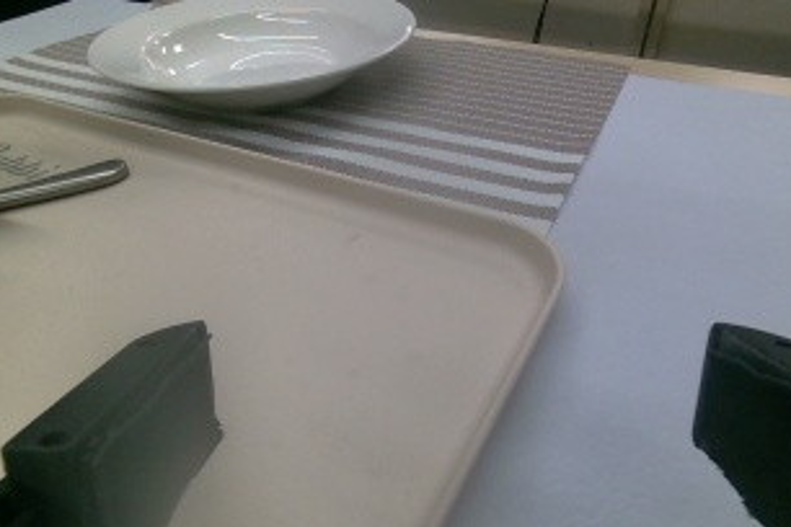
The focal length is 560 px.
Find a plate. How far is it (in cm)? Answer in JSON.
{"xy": [241, 55], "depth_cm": 41.2}
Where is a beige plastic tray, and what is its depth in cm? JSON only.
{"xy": [370, 293], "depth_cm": 21.5}
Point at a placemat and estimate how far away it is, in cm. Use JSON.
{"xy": [466, 122], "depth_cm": 32.3}
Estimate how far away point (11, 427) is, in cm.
17.4
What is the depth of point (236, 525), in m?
0.15
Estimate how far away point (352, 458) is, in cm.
16.3
